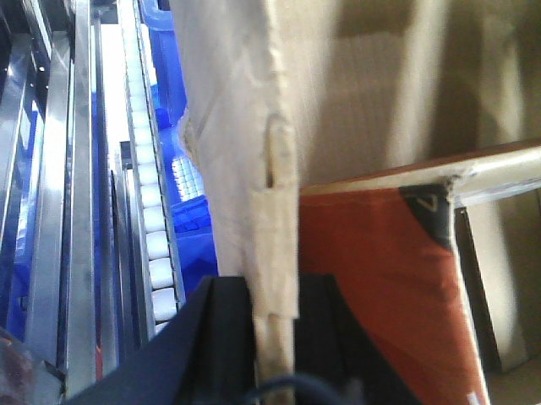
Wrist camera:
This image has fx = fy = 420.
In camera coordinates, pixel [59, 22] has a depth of 65 centimetres.
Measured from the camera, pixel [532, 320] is 30 centimetres away.
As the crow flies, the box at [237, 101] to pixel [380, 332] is 11 centimetres.
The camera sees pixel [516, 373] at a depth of 29 centimetres.
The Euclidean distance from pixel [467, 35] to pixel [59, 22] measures 59 centimetres.
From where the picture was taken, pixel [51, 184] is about 48 centimetres away.
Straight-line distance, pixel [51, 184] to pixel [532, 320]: 48 centimetres.
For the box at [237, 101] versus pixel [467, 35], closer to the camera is the box at [237, 101].
